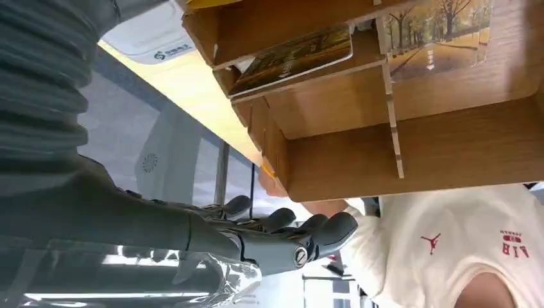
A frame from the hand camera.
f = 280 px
Which is the more faraway one, the surface at (331, 72) or the surface at (518, 278)? -> The surface at (518, 278).
is the camera less than 11 cm away from the surface at (416, 32)
(yes/no) -> No.
Is the camera closer to the surface at (373, 165) than to the surface at (516, 253)? (yes/no) -> Yes.
